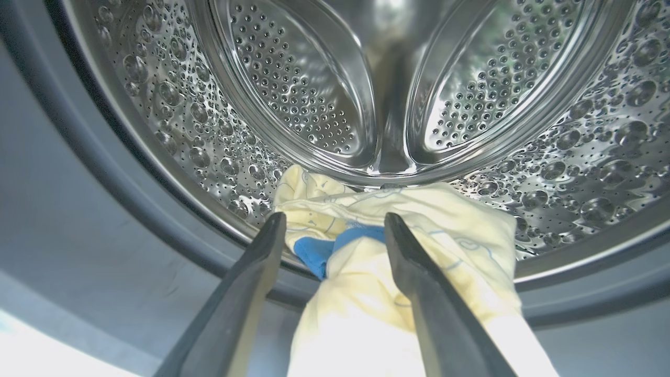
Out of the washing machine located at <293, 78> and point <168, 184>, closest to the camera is point <168, 184>.
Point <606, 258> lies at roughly 13.1 centimeters from the camera.
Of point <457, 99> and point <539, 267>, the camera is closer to point <539, 267>.
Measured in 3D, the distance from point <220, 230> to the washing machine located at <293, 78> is 28.6 centimeters.
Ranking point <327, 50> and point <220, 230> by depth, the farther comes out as point <327, 50>.
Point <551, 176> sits 29.0 centimeters from the camera.
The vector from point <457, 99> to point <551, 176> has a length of 15.9 centimeters.
